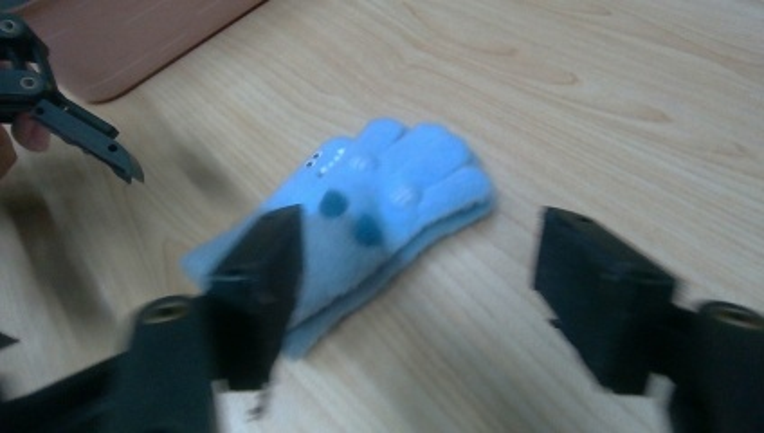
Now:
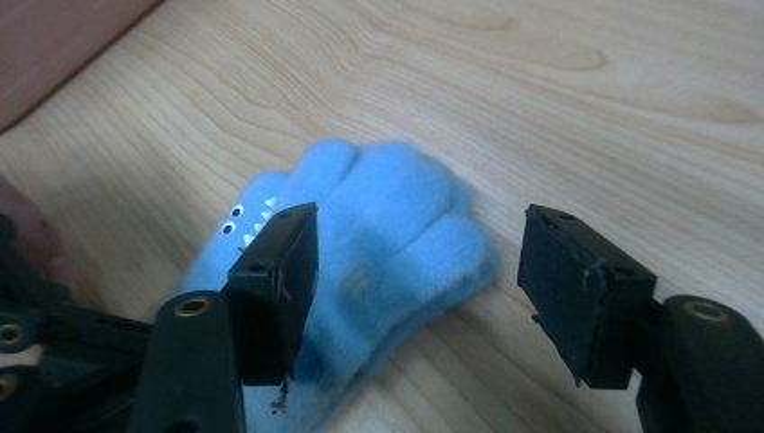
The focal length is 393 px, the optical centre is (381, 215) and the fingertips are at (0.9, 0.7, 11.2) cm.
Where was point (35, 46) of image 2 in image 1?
[151, 37]
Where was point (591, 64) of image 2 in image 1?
[567, 81]
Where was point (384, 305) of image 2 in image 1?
[418, 214]
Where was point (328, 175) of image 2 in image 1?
[384, 139]
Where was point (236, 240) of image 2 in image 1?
[318, 174]
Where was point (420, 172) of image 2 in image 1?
[449, 141]
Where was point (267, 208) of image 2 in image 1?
[338, 154]
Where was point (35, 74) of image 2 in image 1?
[145, 59]
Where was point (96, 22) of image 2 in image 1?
[196, 25]
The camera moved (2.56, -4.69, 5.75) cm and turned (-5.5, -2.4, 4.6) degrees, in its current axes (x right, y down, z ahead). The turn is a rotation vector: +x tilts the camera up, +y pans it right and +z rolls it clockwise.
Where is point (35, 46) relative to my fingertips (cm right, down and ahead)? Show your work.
Same point in image 1: (151, 37)
Lens distortion: small
With the camera's turn undone = (151, 37) rotated by (5.5, 2.4, -4.6) degrees = (147, 14)
Parallax in x = 147 - 35 = 112 px
Pixels from centre = 147 - 381 = -234 px
Depth = (focal length * move right - pixels from centre * move ahead) / parallax = (393 * 2.56 - (-234) * 5.75) / 112 = (1006.08 - (-1345.5)) / 112 = 2351.58 / 112 = 21.0 cm
Right of the camera ~ -18.6 cm
Down from the camera ~ -9.2 cm
From the fingertips = (right, down, depth) - fingertips = (-18.6, -9.2, 21.0) - (0.9, 0.7, 11.2) = (-19.5, -9.9, 9.8) cm
Between the fingers? no
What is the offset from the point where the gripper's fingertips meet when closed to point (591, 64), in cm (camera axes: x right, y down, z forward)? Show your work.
Same point in image 1: (567, 81)
Lens distortion: small
With the camera's turn undone = (567, 81) rotated by (5.5, 2.4, -4.6) degrees = (582, 18)
Parallax in y = 18 - 64 = -46 px
Pixels from centre = 18 - 215 = -197 px
Depth = (focal length * move down - pixels from centre * move ahead) / parallax = (393 * (-4.69) - (-197) * 5.75) / (-46) = (-1843.17 - (-1132.75)) / (-46) = -710.42 / (-46) = 15.4 cm
Right of the camera = (x - centre x) * depth / focal length = (591 - 381) * 15.4 / 393 = 8.2 cm
Down from the camera = (y - centre y) * depth / focal length = (64 - 215) * 15.4 / 393 = -5.9 cm
From the fingertips = (right, down, depth) - fingertips = (8.2, -5.9, 15.4) - (0.9, 0.7, 11.2) = (7.3, -6.6, 4.2) cm
Between the fingers? no
